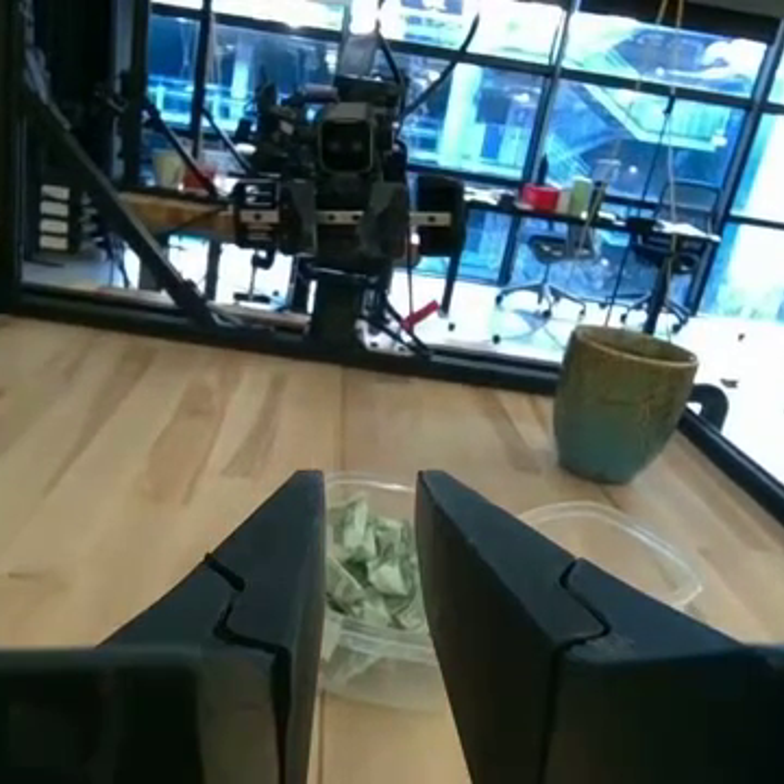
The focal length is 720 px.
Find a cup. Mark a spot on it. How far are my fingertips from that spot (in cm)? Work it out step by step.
Where the fingertips would meet: at (388, 509), depth ≈ 10.9 cm
Cup: at (630, 371), depth ≈ 54.7 cm
Forward = object depth - fingertip depth = 54.7 - 10.9 = 43.8 cm
Right of the fingertips ≈ 22.9 cm
Down from the fingertips ≈ -3.1 cm
Total distance = √(forward² + right² + down²) = √(43.8² + 22.9² + (-3.1)²) = 49.5 cm
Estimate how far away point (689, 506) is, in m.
0.56
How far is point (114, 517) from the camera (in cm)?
42.7
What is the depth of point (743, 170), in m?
4.22
